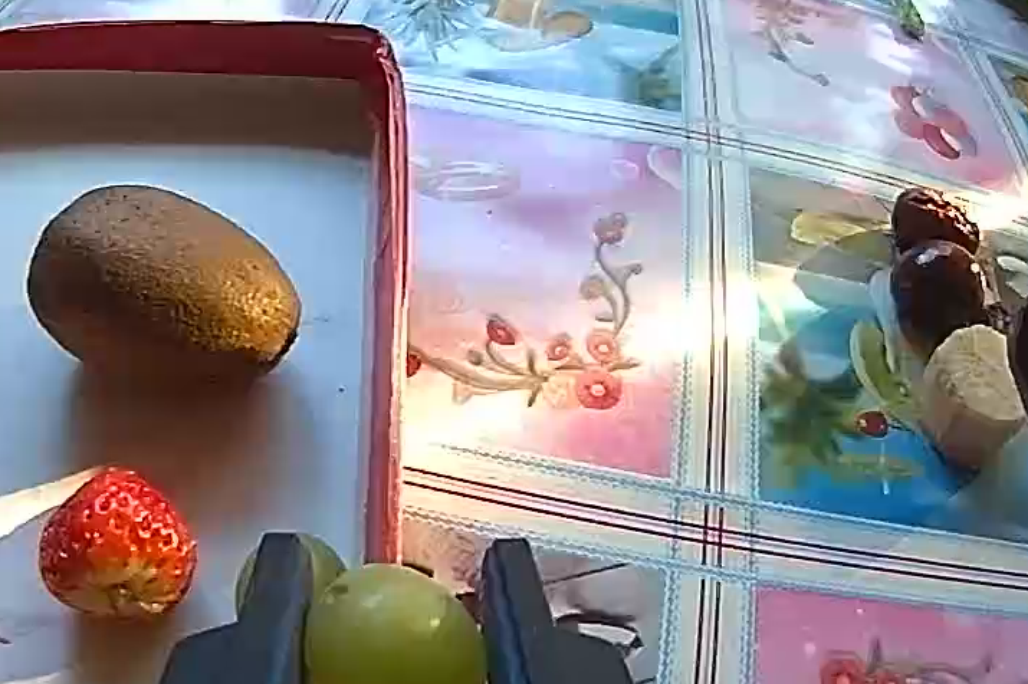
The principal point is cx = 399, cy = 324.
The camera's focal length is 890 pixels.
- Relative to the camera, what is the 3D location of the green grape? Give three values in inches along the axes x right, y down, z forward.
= (0.0, 1.5, 4.0)
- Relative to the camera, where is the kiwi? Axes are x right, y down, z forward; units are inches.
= (-1.9, -0.4, 7.1)
